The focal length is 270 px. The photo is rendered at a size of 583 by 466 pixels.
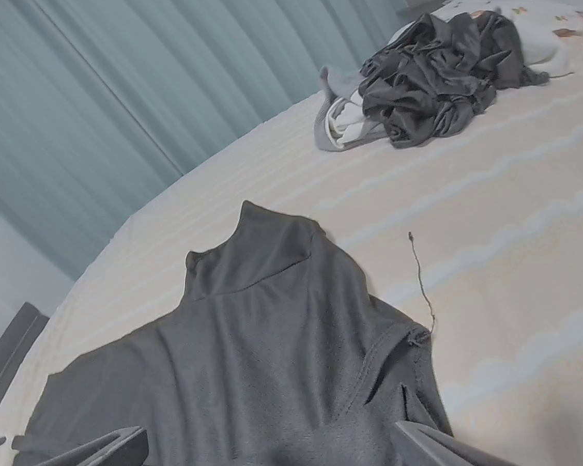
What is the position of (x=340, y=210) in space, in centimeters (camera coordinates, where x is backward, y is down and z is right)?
(-29.0, -2.4, 5.2)

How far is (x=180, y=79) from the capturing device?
1367 mm

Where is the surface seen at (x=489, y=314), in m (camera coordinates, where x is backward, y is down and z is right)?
(-0.128, 0.039, 0.112)

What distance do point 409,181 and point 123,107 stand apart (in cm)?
172.5

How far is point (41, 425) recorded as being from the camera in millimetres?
247

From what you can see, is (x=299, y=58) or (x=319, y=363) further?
(x=299, y=58)

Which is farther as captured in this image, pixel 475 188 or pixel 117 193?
pixel 117 193

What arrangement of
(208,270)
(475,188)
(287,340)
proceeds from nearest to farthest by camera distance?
(287,340)
(475,188)
(208,270)

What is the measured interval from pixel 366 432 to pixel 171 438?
5.82 inches

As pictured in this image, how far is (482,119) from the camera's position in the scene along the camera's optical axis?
30.2 cm

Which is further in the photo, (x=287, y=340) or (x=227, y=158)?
(x=227, y=158)

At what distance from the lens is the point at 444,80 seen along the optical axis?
0.33 metres

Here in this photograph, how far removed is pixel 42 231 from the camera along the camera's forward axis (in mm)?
1766

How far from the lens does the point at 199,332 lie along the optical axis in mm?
232

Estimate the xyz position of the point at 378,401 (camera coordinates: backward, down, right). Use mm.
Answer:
(-113, 81, 45)

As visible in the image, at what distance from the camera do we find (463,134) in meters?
0.29

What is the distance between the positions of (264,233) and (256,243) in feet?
0.05

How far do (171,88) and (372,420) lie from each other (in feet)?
5.66

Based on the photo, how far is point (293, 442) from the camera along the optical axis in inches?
4.50

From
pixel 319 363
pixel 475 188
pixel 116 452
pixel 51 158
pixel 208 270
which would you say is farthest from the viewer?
pixel 51 158

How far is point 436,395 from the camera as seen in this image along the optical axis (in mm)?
109

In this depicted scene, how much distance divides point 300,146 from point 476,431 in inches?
21.66

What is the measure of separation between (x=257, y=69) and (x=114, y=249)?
1160 mm
